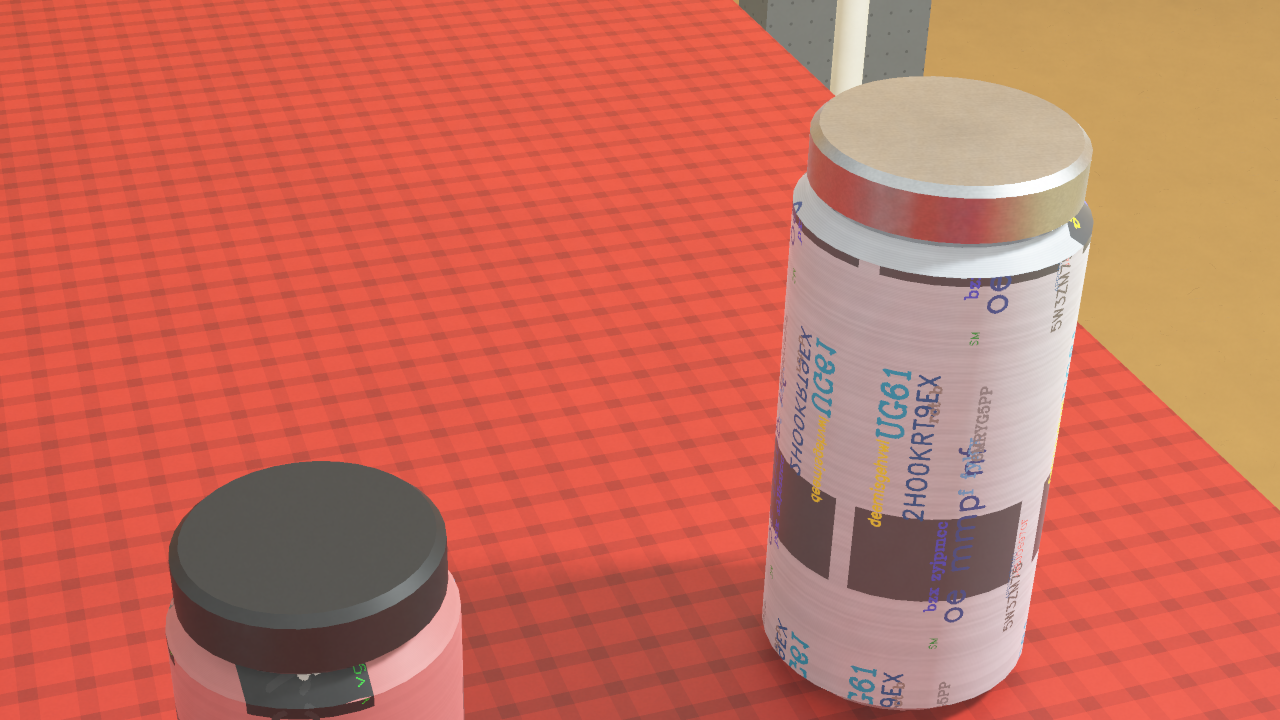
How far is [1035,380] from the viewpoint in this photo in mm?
435

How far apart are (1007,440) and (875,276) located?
0.178 feet

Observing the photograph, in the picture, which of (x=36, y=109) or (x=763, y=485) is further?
(x=36, y=109)

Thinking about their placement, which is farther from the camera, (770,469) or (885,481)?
(770,469)

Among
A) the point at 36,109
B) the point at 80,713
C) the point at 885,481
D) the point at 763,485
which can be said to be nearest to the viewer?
the point at 885,481

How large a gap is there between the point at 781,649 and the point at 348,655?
0.156 m

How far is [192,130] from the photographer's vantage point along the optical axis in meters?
0.776

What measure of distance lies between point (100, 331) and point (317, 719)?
0.303 meters

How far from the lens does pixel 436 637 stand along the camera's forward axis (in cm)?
38.6

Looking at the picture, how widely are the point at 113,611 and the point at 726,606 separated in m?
0.167

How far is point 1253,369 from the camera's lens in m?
1.808

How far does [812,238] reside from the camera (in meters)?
0.430

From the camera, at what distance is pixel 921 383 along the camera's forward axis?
42.8cm

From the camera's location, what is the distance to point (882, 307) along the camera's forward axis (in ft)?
1.382

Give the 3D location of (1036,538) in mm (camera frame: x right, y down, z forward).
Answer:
(99, 45, 471)

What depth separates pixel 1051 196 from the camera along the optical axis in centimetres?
41.2

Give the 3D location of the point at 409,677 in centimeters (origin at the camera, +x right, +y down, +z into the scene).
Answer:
(-4.6, 6.3, 37.7)
